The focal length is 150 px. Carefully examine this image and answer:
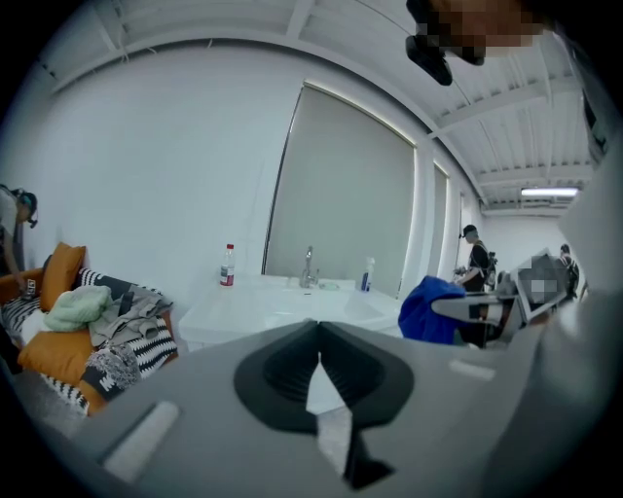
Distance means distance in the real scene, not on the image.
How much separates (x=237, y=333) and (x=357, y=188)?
1300mm

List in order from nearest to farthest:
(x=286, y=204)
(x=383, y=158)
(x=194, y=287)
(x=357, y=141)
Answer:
(x=194, y=287)
(x=286, y=204)
(x=357, y=141)
(x=383, y=158)

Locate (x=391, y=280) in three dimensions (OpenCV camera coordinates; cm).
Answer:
(85.4, 35.1, 149.1)

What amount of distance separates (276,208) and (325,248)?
48.2cm

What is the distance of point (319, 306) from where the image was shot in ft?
1.993

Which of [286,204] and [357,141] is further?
[357,141]

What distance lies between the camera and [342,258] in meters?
1.227

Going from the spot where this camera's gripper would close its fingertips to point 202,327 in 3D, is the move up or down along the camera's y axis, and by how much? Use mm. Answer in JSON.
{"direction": "down", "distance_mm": 157}

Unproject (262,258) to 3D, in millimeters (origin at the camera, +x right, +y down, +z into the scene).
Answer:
(-305, 55, 832)

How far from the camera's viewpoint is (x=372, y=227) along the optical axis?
1305 millimetres

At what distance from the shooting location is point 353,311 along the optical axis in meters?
0.603

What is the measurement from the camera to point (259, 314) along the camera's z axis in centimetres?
45.5

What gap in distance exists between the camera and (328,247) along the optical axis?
3.837 ft

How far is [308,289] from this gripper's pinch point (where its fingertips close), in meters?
0.747

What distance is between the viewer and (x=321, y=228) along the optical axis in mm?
1131

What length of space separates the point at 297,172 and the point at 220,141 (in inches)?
22.08

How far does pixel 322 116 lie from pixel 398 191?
1.064 m

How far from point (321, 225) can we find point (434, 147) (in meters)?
2.027

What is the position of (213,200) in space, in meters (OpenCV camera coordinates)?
(-0.562, -0.269, 0.704)

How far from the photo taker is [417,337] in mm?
198

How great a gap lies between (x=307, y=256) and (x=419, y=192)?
5.347 feet

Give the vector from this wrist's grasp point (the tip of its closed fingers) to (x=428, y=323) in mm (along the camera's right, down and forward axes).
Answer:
(175, 66, 74)

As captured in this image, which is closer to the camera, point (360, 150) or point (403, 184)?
point (360, 150)

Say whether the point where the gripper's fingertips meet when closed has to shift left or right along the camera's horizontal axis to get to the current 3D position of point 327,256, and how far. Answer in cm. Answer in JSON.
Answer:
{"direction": "right", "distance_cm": 9.9}

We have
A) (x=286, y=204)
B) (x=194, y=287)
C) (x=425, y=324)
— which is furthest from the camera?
(x=286, y=204)

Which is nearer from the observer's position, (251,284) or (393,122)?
(251,284)

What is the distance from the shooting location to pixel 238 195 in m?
0.750
